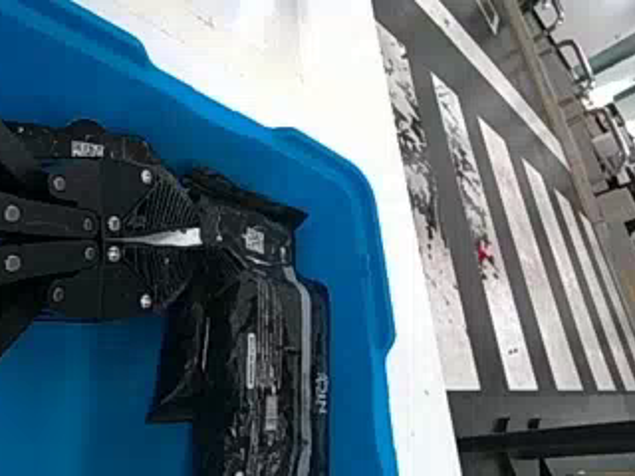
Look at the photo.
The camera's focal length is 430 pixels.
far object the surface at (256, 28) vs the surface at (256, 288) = surface at (256, 28)
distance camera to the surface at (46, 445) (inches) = 7.0
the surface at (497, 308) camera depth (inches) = 95.8
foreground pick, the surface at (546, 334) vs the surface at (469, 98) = surface at (546, 334)
